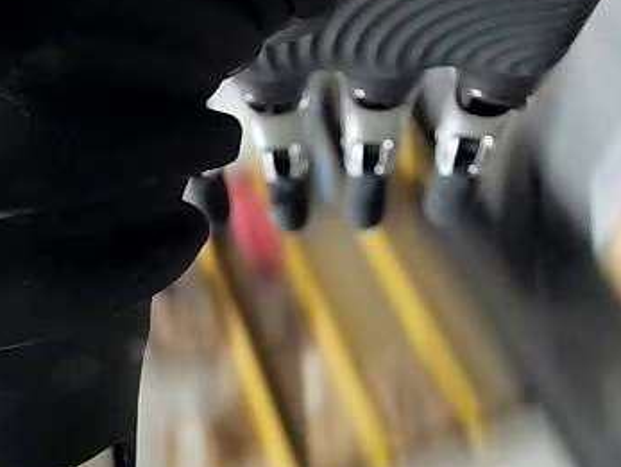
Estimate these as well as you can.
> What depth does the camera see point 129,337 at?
About 3.0in from the camera.
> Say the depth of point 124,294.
Estimated at 2.6in.
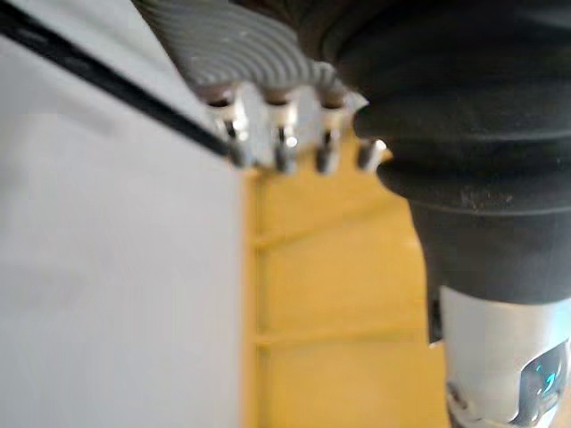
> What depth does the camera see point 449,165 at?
About 2.6in from the camera.
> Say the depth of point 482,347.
Estimated at 3.5in.
